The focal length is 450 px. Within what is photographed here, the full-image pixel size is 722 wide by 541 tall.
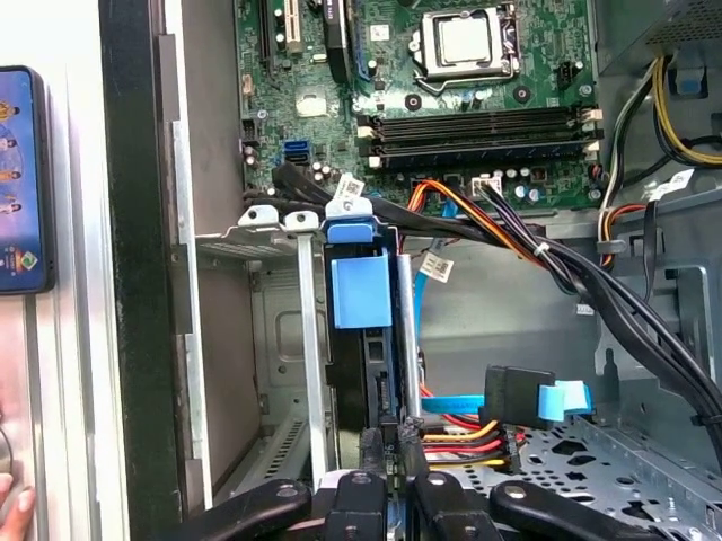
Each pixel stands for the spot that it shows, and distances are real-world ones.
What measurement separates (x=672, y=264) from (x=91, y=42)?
1.370 feet

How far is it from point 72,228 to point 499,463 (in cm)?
33.1

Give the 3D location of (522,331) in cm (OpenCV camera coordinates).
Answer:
(11.6, 4.0, 31.9)

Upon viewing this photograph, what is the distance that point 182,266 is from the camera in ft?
0.513

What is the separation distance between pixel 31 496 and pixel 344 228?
0.341 meters

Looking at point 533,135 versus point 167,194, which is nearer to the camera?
point 167,194

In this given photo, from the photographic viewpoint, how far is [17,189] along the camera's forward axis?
0.320 metres

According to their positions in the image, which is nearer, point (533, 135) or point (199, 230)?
point (199, 230)

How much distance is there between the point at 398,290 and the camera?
0.577ft

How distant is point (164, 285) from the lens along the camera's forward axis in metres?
0.151

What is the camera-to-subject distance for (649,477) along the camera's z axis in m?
0.216

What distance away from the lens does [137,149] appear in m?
0.152

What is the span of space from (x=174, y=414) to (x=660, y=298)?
0.311m

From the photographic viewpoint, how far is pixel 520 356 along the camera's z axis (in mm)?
319

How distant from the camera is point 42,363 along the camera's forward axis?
330 millimetres

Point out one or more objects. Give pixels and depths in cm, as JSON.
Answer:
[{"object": "phone", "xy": [23, 182], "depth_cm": 32.0}, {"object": "disk", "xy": [361, 287], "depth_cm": 16.6}]

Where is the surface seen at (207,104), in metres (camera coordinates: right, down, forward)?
(-0.087, -0.097, 0.250)

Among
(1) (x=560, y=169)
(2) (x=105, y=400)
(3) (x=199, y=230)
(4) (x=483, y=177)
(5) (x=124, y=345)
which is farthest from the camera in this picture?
(2) (x=105, y=400)
